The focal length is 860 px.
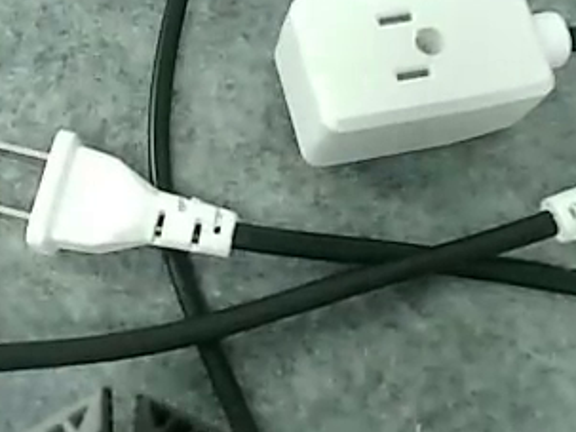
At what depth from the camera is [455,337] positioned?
0.174m

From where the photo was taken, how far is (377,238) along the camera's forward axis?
0.180 metres

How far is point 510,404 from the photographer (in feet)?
0.559

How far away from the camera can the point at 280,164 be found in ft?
0.602

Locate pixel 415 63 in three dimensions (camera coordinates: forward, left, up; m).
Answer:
(0.170, -0.024, 0.029)

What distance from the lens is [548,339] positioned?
17.6 cm

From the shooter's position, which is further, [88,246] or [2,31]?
[2,31]

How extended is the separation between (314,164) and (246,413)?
0.172ft

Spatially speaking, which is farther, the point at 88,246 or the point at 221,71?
the point at 221,71

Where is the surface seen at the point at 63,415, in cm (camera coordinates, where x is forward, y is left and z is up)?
(11.5, 3.1, -2.8)

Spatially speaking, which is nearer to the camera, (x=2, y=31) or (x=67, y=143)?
(x=67, y=143)

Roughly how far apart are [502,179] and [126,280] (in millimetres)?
81

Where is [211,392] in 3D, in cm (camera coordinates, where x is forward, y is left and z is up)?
(16.7, 1.5, -3.5)

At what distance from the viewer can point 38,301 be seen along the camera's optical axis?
0.169 m

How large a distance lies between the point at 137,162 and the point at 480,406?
8.5 cm

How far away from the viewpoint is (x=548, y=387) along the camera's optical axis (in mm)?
172

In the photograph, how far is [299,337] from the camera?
171 mm

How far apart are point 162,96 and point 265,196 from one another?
0.102 feet

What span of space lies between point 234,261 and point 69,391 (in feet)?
0.138

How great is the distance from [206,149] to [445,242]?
5.4 cm

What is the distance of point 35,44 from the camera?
18.8cm
